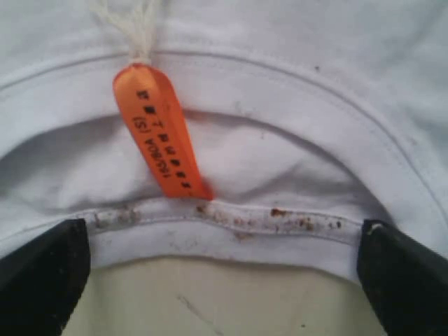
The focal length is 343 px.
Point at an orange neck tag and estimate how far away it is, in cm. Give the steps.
Position in the image: (157, 133)
Edge pixels: (138, 145), (185, 126)
Size in pixels = √((185 - 138)² + (145 - 126)²) = 51 px
Physical size ≈ 1.6 cm
Distance from the camera = focal length · physical size / size in pixels = 343 · 1.6 / 51 = 10.8 cm
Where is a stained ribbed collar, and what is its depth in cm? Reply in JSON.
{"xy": [231, 224], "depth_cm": 12.9}
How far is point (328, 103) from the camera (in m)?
0.116
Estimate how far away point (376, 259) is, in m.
0.107
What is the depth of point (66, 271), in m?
0.103
